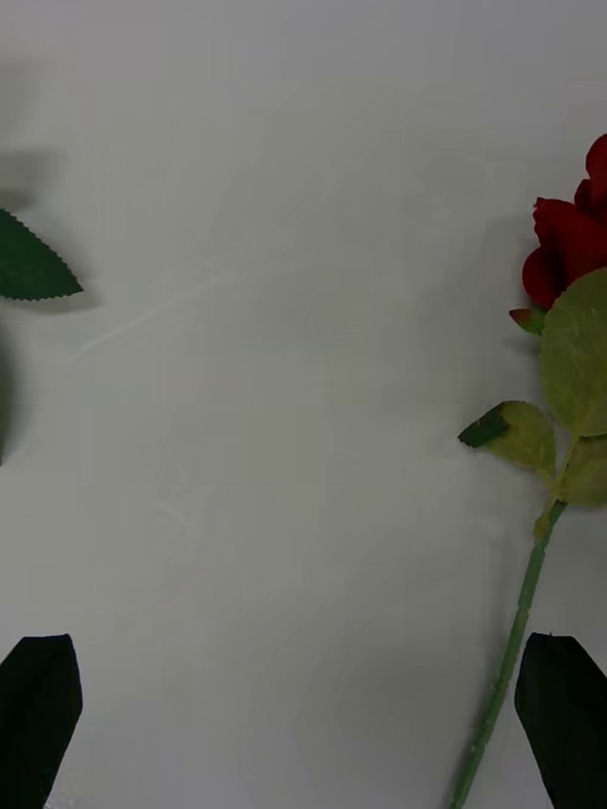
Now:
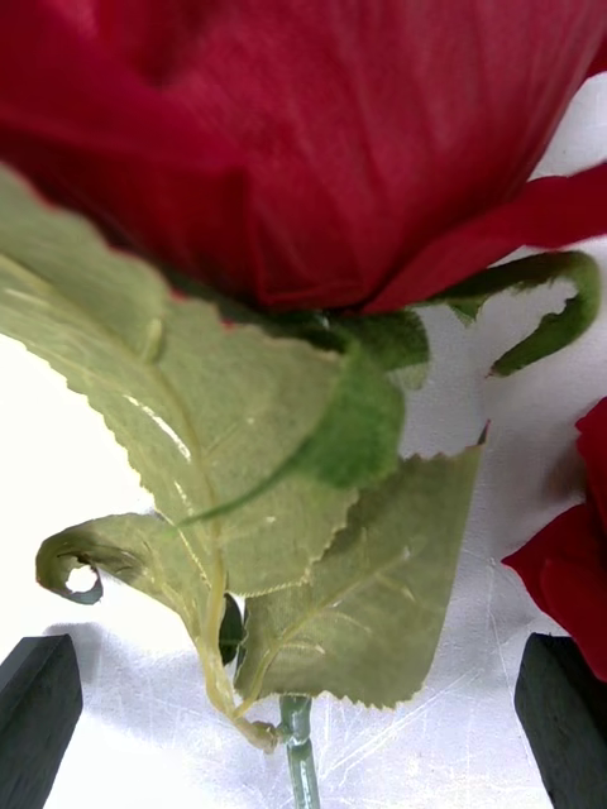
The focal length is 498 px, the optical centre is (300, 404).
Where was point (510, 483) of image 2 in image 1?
out of view
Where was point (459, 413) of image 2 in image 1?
out of view
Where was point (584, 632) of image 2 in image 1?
out of view
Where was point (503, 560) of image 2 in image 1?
out of view
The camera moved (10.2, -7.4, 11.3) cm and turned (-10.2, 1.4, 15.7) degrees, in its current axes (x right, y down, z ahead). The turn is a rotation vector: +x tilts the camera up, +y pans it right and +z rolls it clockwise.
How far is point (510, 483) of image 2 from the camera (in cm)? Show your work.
Same point in image 1: out of view, so can't triangulate
Depth ≈ 10.0 cm
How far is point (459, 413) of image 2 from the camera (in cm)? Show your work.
Same point in image 1: out of view, so can't triangulate
Depth ≈ 9.6 cm
